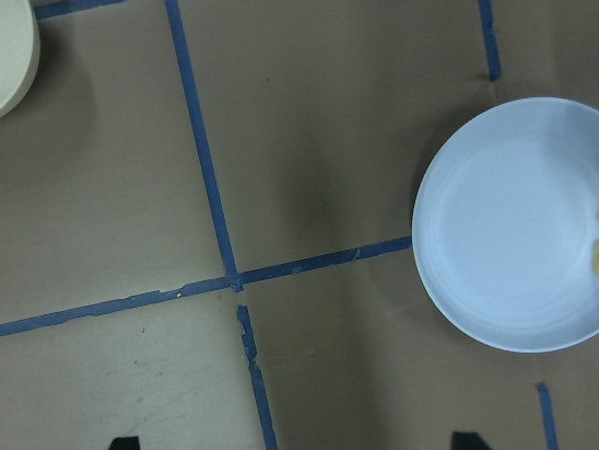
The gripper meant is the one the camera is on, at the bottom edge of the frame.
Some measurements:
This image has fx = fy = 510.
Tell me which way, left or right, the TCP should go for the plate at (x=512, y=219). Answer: Right.
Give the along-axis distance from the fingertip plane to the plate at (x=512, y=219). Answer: About 26.8 cm.
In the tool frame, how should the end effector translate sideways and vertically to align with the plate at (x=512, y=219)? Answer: 20.4 cm right, then 6.7 cm up.
